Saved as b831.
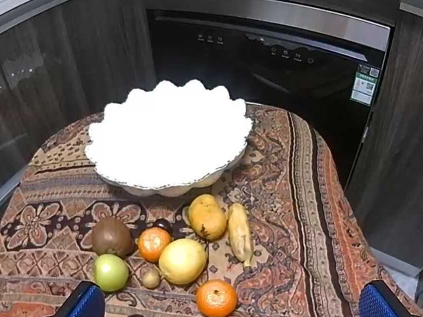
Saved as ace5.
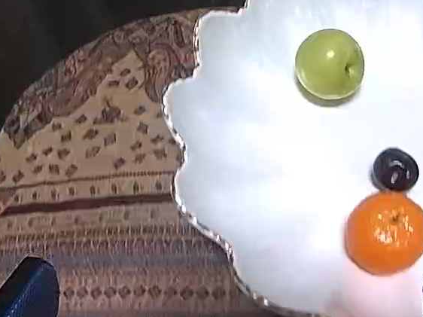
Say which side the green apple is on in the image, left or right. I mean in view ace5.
Right
